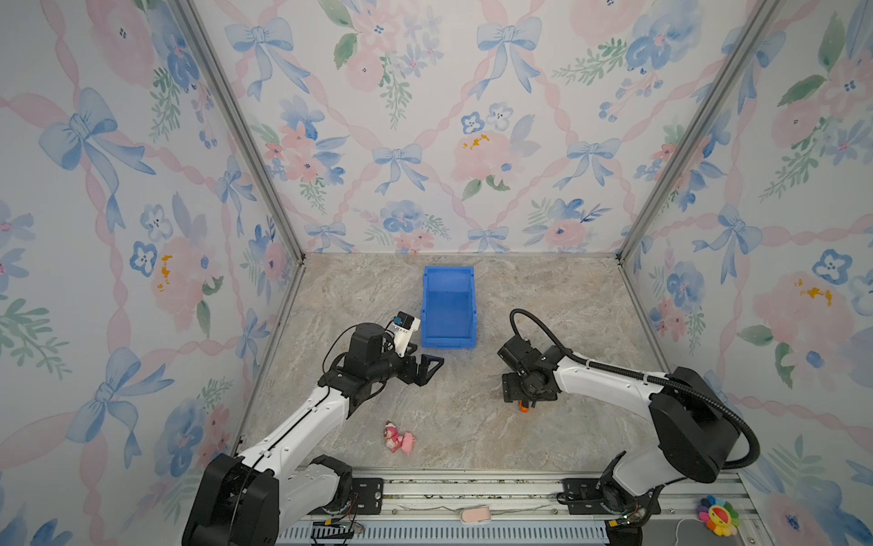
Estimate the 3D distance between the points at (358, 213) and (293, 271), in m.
0.348
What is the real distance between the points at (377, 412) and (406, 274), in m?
0.477
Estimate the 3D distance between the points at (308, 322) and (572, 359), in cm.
78.4
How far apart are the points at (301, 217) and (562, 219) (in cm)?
88.0
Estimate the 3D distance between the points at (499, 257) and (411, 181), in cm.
41.2
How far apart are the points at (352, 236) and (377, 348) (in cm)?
65.1
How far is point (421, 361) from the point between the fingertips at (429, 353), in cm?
9.2
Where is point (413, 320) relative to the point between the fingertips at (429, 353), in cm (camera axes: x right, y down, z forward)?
-3.1, -8.8, -8.0
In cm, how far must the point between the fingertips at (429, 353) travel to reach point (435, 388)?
14.6
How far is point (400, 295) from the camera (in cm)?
111.7
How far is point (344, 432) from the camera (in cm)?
84.8
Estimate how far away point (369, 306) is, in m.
1.085
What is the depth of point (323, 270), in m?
1.190
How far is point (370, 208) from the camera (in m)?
1.111
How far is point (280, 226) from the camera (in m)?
1.120
